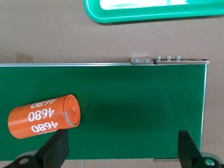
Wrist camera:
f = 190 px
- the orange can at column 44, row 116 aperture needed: 4 cm
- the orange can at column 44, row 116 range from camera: 25 cm
